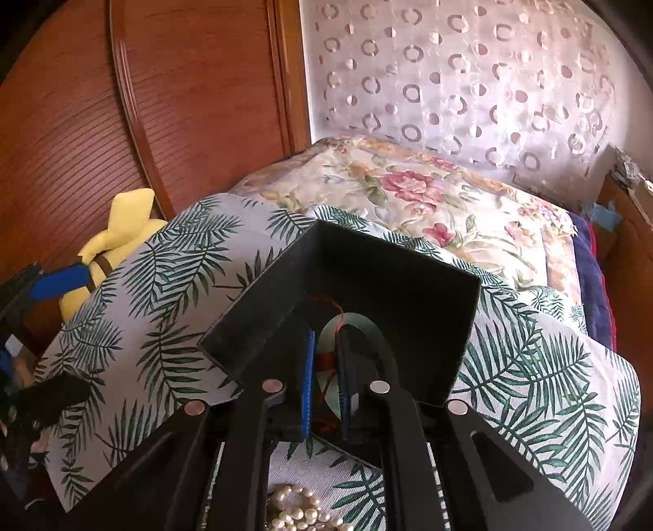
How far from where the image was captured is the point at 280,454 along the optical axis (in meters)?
0.129

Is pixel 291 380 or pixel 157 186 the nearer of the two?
pixel 291 380

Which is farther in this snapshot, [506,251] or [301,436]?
[506,251]

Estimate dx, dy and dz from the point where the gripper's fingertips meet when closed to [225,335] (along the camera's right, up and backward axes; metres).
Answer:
(-0.061, 0.000, -0.012)

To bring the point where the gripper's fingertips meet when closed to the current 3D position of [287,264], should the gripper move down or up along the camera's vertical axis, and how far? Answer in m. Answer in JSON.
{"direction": "up", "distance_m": 0.044}

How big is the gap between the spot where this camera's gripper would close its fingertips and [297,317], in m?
0.069

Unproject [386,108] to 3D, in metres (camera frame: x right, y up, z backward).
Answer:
(0.459, 1.257, -1.549)

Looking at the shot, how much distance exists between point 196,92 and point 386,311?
0.954 m

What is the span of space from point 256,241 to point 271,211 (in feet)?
0.185

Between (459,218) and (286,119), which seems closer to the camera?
(459,218)

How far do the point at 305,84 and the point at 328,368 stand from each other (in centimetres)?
225.9

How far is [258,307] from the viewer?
161mm

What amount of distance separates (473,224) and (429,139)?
1.210 metres

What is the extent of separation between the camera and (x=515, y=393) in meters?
0.133

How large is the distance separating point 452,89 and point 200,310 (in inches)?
74.17

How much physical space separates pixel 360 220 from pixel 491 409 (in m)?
0.603

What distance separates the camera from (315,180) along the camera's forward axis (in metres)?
0.881

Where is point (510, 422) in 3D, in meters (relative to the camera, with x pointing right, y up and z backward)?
(0.132, -0.105, -0.119)

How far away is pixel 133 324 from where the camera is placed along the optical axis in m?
0.203

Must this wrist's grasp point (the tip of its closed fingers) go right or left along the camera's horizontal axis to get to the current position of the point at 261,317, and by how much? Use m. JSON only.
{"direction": "left", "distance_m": 0.045}

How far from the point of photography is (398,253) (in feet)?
0.532

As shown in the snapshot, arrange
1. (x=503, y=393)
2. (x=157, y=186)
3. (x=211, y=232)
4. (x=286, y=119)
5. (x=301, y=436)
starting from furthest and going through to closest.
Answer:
(x=286, y=119) > (x=157, y=186) > (x=211, y=232) > (x=503, y=393) > (x=301, y=436)

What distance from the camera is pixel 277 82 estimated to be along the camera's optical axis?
890 mm

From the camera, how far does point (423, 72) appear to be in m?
1.206

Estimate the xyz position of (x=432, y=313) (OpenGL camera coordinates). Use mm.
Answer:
(76, -27, -164)

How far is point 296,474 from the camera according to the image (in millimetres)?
119

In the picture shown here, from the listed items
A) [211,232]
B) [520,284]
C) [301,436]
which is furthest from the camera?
[520,284]
